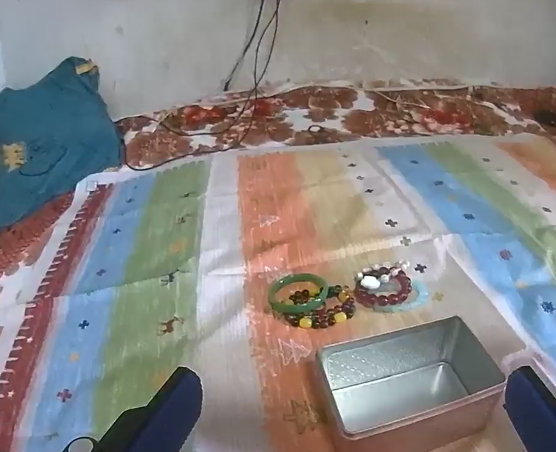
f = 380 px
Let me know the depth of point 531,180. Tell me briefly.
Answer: Looks like 67.8 centimeters.
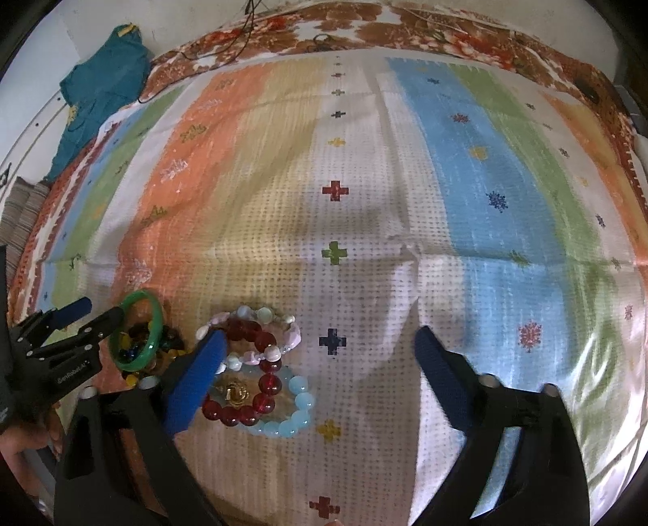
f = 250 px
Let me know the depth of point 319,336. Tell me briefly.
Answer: Looks like 14.8 centimeters.
